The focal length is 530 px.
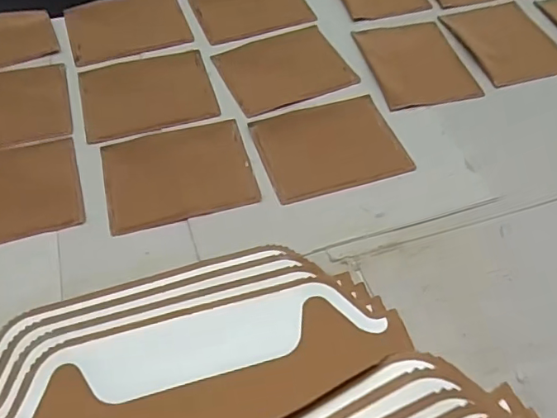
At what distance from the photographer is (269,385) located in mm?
525

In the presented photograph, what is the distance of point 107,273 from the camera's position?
58.6cm

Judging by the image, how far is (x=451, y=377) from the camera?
374mm

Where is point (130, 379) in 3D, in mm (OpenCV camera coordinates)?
(-141, 164, 510)

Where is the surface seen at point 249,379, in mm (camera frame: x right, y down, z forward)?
(-29, 169, 527)

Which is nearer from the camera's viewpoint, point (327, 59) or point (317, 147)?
point (317, 147)

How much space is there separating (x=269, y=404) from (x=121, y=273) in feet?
0.703

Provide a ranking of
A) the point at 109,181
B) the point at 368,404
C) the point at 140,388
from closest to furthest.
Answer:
the point at 368,404
the point at 140,388
the point at 109,181

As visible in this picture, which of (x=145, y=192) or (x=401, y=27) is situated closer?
(x=145, y=192)

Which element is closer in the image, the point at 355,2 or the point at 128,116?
the point at 128,116

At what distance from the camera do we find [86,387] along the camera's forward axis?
50.7cm

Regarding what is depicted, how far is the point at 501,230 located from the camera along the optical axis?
24.70 inches

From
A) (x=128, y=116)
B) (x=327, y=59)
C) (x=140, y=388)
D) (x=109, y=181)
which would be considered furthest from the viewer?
(x=327, y=59)

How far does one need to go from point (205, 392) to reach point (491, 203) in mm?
399

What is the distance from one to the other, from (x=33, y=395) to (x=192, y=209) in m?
0.260

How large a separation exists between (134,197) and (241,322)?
22.3cm

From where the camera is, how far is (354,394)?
36.6 centimetres

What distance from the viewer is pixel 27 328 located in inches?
21.36

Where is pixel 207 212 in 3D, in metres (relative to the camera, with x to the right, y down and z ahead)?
(-0.085, 0.004, 0.643)

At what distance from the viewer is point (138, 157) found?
69.8cm

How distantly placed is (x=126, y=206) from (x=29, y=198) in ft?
0.385

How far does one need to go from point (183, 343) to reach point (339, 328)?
0.522ft

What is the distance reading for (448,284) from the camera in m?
0.571
